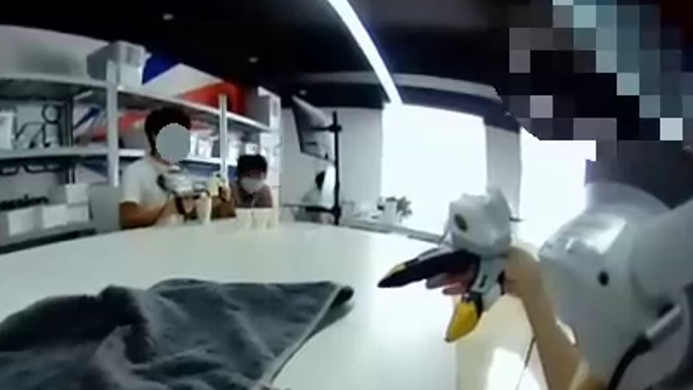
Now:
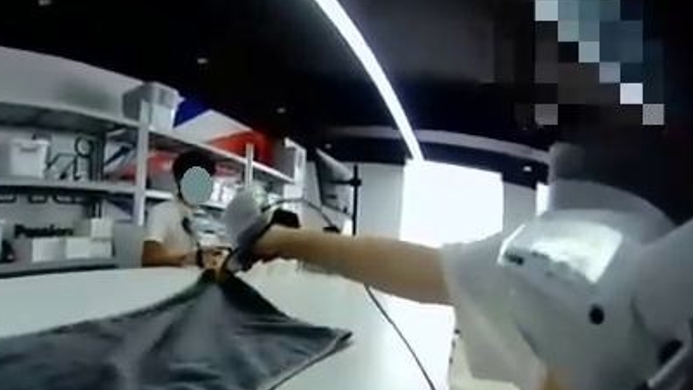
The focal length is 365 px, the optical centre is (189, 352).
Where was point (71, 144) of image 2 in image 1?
[38, 112]
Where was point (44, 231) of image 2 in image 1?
[18, 202]
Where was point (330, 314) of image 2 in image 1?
[323, 269]
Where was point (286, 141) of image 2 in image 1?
[259, 89]
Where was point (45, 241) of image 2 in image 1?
[21, 213]
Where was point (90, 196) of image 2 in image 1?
[63, 162]
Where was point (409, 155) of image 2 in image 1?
[387, 99]
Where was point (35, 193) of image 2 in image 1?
[5, 165]
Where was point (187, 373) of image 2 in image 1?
[186, 362]
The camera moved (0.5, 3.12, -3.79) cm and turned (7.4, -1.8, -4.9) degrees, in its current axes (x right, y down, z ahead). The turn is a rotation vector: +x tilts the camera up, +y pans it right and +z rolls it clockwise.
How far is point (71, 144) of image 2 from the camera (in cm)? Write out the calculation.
Match in image 1: (38, 112)
Lens distortion: too large to triangulate
Depth: about 269.6 cm
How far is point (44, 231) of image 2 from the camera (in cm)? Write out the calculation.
Match in image 1: (18, 202)
Lens distortion: too large to triangulate
Depth: about 254.6 cm
